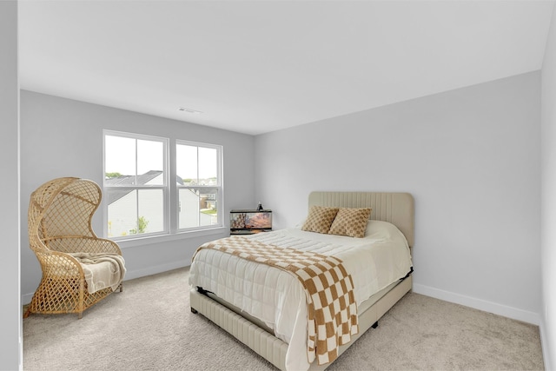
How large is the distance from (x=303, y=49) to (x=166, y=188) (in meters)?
3.16

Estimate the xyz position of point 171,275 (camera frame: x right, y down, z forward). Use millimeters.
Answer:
(-1624, 1379, 3861)

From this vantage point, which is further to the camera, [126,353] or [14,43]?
[126,353]

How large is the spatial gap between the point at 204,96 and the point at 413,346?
3.34m

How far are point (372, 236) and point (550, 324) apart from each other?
1597 millimetres

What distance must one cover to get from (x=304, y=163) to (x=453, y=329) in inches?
119

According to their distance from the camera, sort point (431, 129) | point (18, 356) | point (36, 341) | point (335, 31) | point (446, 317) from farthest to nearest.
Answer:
point (431, 129) > point (446, 317) > point (36, 341) > point (335, 31) > point (18, 356)

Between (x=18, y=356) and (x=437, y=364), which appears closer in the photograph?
(x=18, y=356)

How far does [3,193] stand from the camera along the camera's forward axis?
1120 millimetres

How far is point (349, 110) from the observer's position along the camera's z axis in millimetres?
3781

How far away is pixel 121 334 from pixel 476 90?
440cm

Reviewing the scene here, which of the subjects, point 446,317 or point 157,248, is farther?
point 157,248

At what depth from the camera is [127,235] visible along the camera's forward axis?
3797 mm

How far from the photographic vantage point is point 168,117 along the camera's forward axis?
13.4 ft

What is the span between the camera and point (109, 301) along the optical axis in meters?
2.96

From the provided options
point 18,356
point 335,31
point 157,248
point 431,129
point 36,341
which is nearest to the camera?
point 18,356

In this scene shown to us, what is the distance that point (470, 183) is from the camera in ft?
9.35

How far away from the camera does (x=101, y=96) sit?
3.12 m

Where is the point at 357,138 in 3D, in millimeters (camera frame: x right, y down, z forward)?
(1207, -712, 3842)

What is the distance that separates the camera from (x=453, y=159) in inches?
117

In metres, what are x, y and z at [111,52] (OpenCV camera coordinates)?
(-1.38, -1.11, 2.11)

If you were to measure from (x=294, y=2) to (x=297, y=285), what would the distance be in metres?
1.83

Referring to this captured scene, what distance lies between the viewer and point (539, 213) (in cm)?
244
